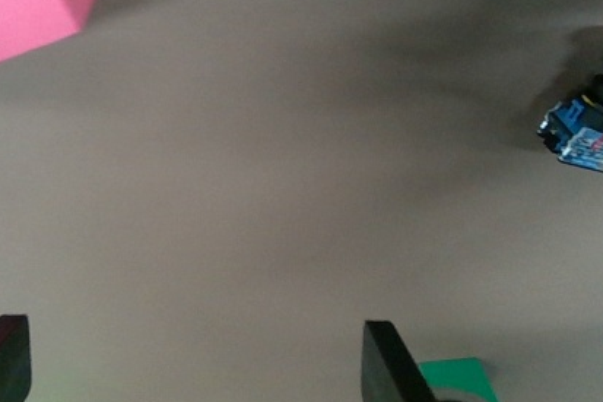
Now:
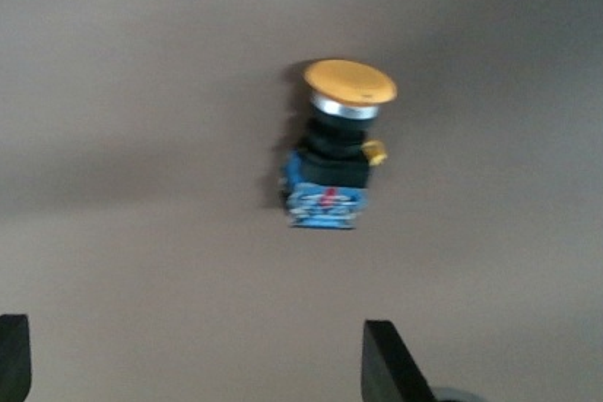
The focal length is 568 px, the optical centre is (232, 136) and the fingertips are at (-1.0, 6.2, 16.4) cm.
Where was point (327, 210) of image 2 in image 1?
[593, 153]
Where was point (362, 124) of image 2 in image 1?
out of view
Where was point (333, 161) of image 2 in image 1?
out of view
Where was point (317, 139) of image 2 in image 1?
out of view
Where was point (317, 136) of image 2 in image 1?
out of view
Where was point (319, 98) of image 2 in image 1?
out of view
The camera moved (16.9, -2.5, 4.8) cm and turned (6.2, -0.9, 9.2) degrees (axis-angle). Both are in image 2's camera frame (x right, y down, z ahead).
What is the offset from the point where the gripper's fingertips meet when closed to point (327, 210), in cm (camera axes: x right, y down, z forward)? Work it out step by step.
Same point in image 1: (593, 153)
Lens distortion: small
With the camera's turn undone = (593, 153) rotated by (-6.2, 0.9, -9.2) degrees = (610, 155)
Parallax in x = 610 − 327 = 283 px
Pixels from centre = 610 − 232 = 378 px
Depth = (focal length × move right − pixels from centre × move ahead) / parallax = (568 × 16.9 − 378 × 4.8) / 283 = (9599.2 − 1814.4) / 283 = 7784.8 / 283 = 27.5 cm
Right of the camera = (x − centre x) × depth / focal length = (327 − 232) × 27.5 / 568 = 4.6 cm
Down from the camera = (y − centre y) × depth / focal length = (210 − 136) × 27.5 / 568 = 3.6 cm
Offset = (right, down, depth) − fingertips = (4.6, 3.6, 27.5) − (-1.0, 6.2, 16.4) = (5.6, -2.6, 11.1) cm
Between the fingers? no
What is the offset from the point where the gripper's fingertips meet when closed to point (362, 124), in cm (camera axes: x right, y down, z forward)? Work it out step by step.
Same point in image 1: out of view, so can't triangulate
Depth ≈ 25.1 cm
Right of the camera = (x − centre x) × depth / focal length = (362 − 232) × 25.1 / 568 = 5.7 cm
Down from the camera = (y − centre y) × depth / focal length = (124 − 136) × 25.1 / 568 = -0.5 cm
Offset = (right, down, depth) − fingertips = (5.7, -0.5, 25.1) − (-1.0, 6.2, 16.4) = (6.7, -6.7, 8.7) cm
Between the fingers? no
